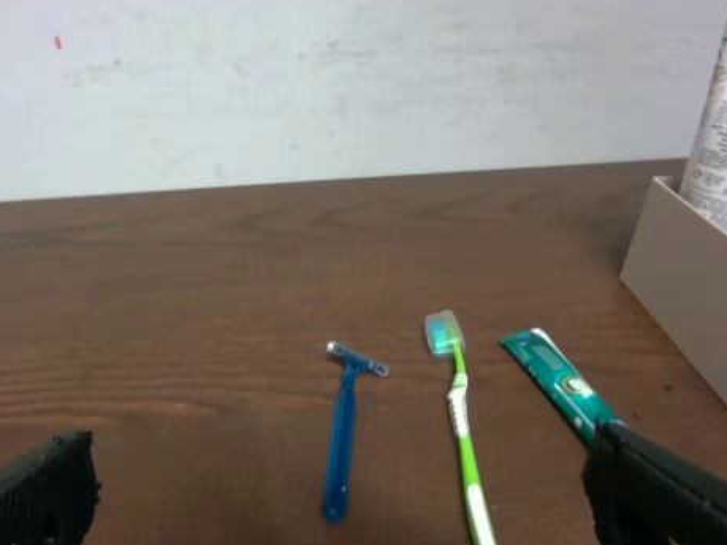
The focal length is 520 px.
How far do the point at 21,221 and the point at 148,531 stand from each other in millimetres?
425

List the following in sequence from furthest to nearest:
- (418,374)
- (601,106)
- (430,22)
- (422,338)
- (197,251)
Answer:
(601,106), (430,22), (197,251), (422,338), (418,374)

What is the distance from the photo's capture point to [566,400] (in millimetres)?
315

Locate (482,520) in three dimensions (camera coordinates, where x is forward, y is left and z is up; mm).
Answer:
(254, -57, -121)

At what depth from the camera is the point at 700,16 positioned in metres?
0.577

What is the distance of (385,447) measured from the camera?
299mm

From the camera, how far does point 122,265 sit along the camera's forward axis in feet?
1.500

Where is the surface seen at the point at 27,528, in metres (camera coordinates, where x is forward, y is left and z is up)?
(0.077, 0.053, -0.040)

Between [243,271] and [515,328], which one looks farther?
[243,271]

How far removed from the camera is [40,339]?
372 mm

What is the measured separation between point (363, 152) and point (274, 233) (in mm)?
162

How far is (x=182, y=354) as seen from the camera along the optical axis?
36.1cm

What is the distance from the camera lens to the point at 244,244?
1.614 ft

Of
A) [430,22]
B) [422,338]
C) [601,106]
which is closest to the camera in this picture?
[422,338]

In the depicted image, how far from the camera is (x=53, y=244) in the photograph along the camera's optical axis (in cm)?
48.9

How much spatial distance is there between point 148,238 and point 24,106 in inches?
7.91

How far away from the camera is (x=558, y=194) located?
589 millimetres

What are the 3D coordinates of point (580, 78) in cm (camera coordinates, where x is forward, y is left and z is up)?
(59.3, -24.3, 21.9)

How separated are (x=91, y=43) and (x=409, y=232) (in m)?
0.369

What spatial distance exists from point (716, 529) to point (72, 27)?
598mm

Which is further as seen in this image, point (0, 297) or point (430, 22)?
point (430, 22)

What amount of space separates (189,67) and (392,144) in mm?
237

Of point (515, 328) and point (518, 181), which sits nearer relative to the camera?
point (515, 328)
